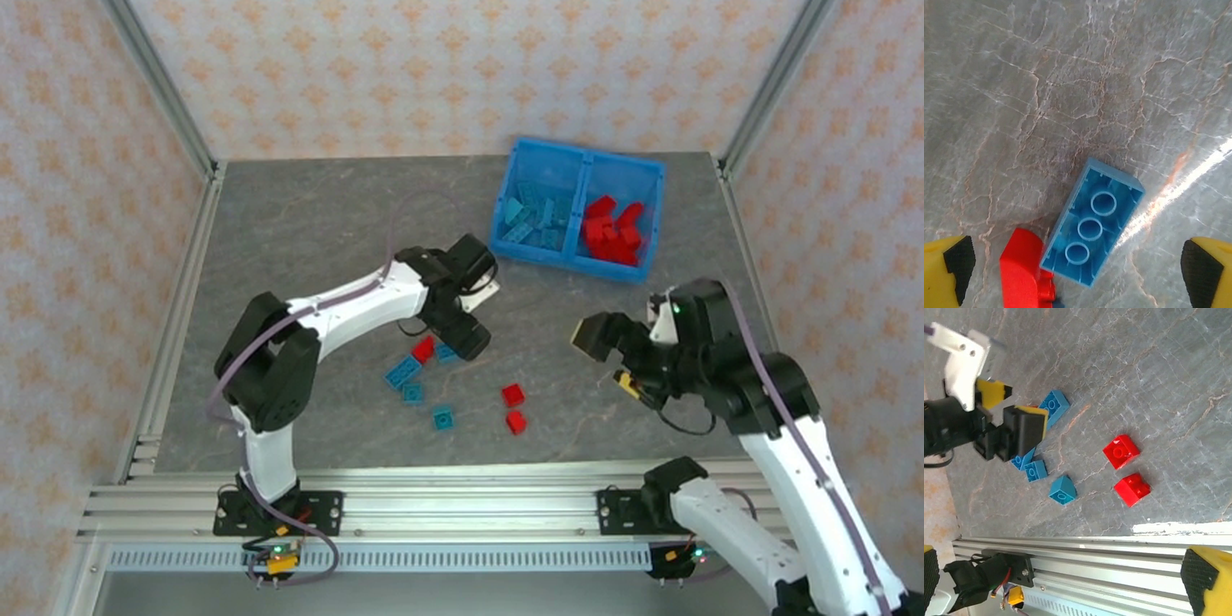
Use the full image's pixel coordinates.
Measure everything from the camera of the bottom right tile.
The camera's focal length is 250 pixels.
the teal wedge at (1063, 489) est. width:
43 mm.
